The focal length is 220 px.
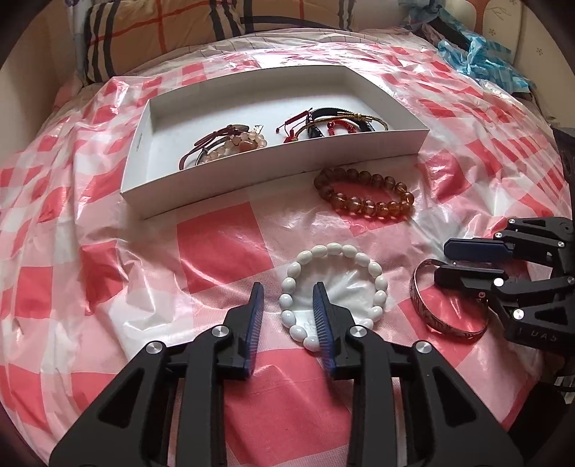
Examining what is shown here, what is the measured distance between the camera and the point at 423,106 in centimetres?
23.6

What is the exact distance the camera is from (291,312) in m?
0.110

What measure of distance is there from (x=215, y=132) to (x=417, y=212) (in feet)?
0.636

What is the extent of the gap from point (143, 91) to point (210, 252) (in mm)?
525

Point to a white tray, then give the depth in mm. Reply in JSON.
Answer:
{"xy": [143, 158], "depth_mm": 183}

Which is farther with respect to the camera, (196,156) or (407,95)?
(407,95)

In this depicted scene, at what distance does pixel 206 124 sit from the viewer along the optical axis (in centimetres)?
22.3

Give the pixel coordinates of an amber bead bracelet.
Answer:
[363,194]

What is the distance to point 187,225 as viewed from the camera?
0.148 m

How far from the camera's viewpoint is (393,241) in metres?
0.139

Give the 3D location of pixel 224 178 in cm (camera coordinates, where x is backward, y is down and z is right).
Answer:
(-15.5, -4.1, -4.5)

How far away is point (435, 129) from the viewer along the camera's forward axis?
0.208m

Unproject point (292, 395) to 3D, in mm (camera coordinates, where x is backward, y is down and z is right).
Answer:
(-71, 64, 3)

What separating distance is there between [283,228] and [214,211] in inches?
2.07

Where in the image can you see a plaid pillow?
(172,21)

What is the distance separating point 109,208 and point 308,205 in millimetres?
170

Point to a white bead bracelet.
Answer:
[359, 259]

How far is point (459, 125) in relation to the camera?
0.219 m

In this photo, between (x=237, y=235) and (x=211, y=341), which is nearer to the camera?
(x=211, y=341)

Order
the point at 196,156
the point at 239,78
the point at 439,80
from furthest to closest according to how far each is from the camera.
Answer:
the point at 439,80 → the point at 239,78 → the point at 196,156

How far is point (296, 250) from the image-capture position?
0.450 ft
